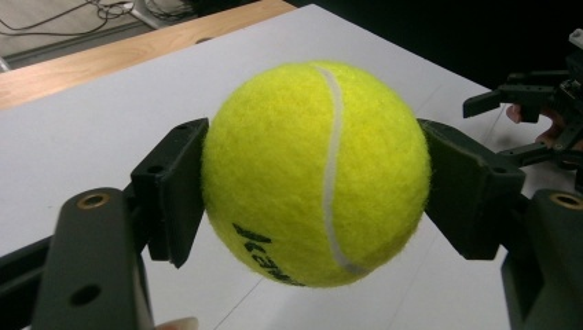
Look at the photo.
Question: Tell me how far it is between the surface at (195, 110) and the yellow tennis ball near (315, 171). Answer in a sentence.
Answer: A string stretched from the surface at (195, 110) to the yellow tennis ball near (315, 171) would measure 0.308 m.

Question: Compare the yellow tennis ball near (315, 171) with the surface at (387, 267): which one is closer to the camera? Answer in a sentence.
Answer: The yellow tennis ball near (315, 171) and the surface at (387, 267) differ in depth, and the closer of them is the yellow tennis ball near (315, 171).

Question: So how far away from us is the surface at (195, 110) in this picture? Answer in a sentence.
Answer: Seen from the camera, the surface at (195, 110) lies at a depth of 0.338 m.

Question: Which is nearer to the camera, would you say: the surface at (503, 217) or the surface at (87, 171)? Answer in a sentence.
Answer: Between the surface at (503, 217) and the surface at (87, 171), the one closer to the camera is the surface at (503, 217).

Question: In this picture, how far from the camera is the surface at (431, 228)? Answer in a sentence.
Answer: The distance from the camera to the surface at (431, 228) comes out to 0.282 m.

